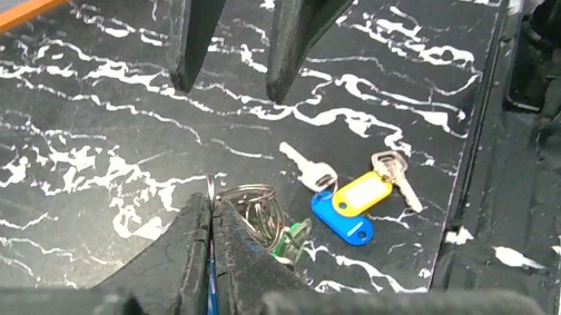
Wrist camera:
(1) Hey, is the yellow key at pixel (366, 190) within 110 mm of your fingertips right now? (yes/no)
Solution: No.
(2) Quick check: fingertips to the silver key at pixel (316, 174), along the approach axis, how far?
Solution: 133 mm.
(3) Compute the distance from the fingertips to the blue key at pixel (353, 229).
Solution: 206 mm.
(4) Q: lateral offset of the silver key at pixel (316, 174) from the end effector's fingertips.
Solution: 76 mm right.
